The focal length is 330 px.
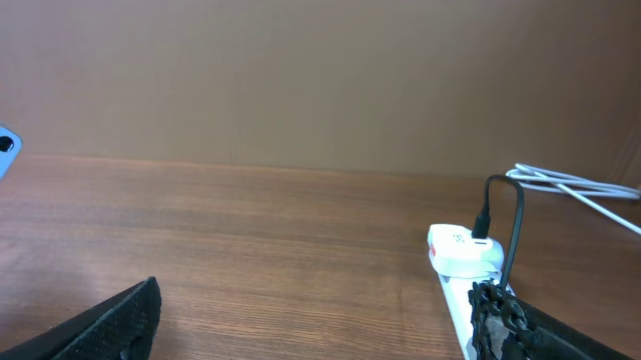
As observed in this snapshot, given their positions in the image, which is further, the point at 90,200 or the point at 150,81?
the point at 150,81

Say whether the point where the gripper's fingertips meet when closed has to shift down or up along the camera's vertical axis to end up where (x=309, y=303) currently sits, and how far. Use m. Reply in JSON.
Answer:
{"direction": "down", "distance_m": 0.093}

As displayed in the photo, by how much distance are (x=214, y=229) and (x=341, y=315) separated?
0.22 m

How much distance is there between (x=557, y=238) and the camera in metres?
0.45

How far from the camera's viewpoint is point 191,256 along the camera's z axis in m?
0.40

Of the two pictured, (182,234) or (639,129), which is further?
(639,129)

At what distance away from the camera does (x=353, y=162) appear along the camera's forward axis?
2.069 feet

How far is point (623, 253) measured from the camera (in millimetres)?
424

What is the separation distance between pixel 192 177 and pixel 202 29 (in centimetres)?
25.9

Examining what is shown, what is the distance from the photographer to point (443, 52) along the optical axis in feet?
1.74

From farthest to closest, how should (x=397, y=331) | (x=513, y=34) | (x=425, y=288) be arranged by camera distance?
(x=513, y=34), (x=425, y=288), (x=397, y=331)

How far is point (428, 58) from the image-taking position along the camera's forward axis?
0.54 meters

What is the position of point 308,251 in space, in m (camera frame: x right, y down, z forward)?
(-0.010, 0.092, 0.411)

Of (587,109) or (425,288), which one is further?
(587,109)

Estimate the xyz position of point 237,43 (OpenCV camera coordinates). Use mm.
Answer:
(-136, -232, 554)

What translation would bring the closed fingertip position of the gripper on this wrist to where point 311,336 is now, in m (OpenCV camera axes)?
(-0.005, 0.110, 0.203)

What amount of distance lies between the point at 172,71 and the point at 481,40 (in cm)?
53.0

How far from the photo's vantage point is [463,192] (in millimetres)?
569

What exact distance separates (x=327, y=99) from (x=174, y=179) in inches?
12.25

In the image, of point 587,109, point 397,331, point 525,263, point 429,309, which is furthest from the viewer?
point 587,109

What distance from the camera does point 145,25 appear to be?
0.56m

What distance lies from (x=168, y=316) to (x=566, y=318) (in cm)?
39.6

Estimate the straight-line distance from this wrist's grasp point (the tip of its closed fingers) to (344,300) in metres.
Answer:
0.26

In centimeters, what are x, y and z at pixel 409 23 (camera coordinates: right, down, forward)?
(14.7, -24.9, 51.7)

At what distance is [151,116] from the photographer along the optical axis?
24.68 inches

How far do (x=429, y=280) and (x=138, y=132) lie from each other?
1.949ft

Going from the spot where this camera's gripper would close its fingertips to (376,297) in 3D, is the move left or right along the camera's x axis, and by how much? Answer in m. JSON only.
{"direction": "right", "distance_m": 0.062}
